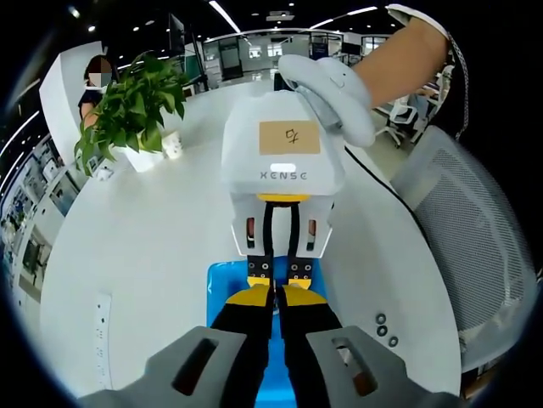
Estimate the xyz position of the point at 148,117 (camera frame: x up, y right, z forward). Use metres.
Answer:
(0.215, -0.312, 0.323)

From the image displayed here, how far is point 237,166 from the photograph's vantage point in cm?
7.5

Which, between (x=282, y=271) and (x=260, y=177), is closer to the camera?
(x=260, y=177)

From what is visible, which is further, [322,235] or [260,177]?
[322,235]

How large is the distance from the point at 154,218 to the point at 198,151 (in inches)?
9.63

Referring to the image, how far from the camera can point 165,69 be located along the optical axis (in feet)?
0.937

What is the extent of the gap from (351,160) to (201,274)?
0.381 meters

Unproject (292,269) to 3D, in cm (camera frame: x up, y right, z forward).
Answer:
(-5.7, 1.5, 15.1)

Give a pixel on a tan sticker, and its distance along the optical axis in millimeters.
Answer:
(289, 137), 71 millimeters

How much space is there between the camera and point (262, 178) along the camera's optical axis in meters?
0.074

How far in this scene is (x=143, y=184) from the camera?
39.8cm

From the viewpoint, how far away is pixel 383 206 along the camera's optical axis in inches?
11.15

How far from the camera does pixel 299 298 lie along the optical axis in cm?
8.7

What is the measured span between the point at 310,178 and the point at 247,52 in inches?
248.25

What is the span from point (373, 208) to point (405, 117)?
205.1cm

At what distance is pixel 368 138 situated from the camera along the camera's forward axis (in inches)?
2.89

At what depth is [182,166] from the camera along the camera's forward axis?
1.406 feet

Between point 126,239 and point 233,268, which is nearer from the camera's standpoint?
point 233,268
